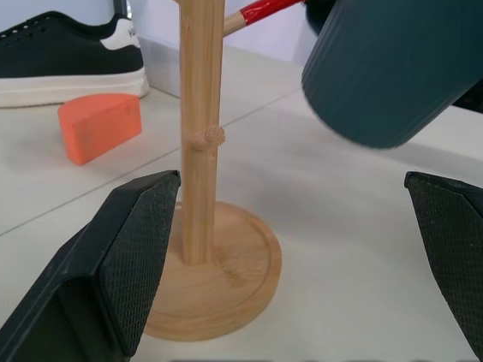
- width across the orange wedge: 6.5cm
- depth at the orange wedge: 35.6cm
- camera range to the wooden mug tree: 18.2cm
